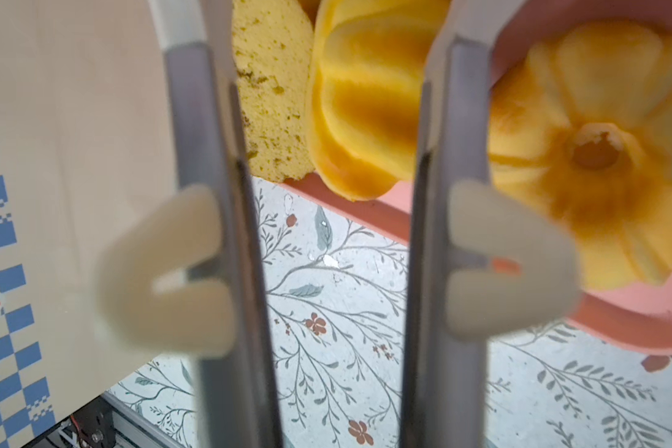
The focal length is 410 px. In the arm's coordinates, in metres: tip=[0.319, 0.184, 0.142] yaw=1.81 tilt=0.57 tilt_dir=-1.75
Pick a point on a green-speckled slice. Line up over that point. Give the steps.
Green-speckled slice: pixel (270, 77)
Where the gripper would land: (472, 230)
Gap right in the image ≈ -0.084 m
Gap up in the image ≈ 0.068 m
Image right, in the arm's axes = (cos(yaw), sin(yaw)) = (cos(1.81), sin(1.81)) = (-0.237, 0.972)
Image up, in the arm's axes = (-sin(yaw), cos(yaw)) = (-0.972, -0.237)
Move = gap right × image right + gap up × image up = -0.084 × (-0.237, 0.972) + 0.068 × (-0.972, -0.237) = (-0.046, -0.098) m
Target = tip + move = (0.319, 0.184) + (-0.046, -0.098) = (0.273, 0.086) m
Length of the move = √((-0.046)² + (-0.098)²) = 0.108 m
Already lined up (within 0.02 m)? 0.108 ≥ 0.02, so no
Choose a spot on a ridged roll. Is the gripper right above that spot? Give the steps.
Ridged roll: pixel (373, 77)
Where the gripper would land: (472, 230)
Gap right in the image ≈ -0.019 m
Gap up in the image ≈ 0.069 m
Image right, in the arm's axes = (cos(yaw), sin(yaw)) = (cos(1.81), sin(1.81)) = (-0.237, 0.972)
Image up, in the arm's axes = (-sin(yaw), cos(yaw)) = (-0.972, -0.237)
Move = gap right × image right + gap up × image up = -0.019 × (-0.237, 0.972) + 0.069 × (-0.972, -0.237) = (-0.063, -0.035) m
Target = tip + move = (0.319, 0.184) + (-0.063, -0.035) = (0.256, 0.149) m
Length of the move = √((-0.063)² + (-0.035)²) = 0.072 m
Lined up (within 0.02 m)? 0.072 ≥ 0.02, so no
